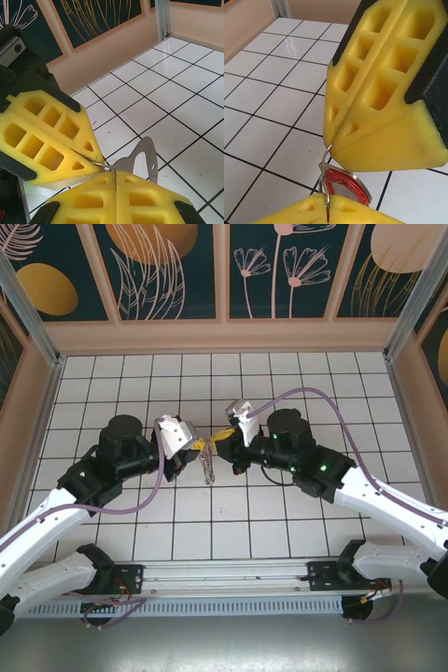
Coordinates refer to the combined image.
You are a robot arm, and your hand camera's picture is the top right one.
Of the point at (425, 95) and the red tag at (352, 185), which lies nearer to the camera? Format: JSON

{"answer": "point at (425, 95)"}

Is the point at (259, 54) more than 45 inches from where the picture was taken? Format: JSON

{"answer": false}

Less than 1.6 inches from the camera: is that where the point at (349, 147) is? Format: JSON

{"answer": false}

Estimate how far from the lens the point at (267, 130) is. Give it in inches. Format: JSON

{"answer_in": 19}

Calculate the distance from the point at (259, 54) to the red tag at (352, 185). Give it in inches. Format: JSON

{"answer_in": 26}

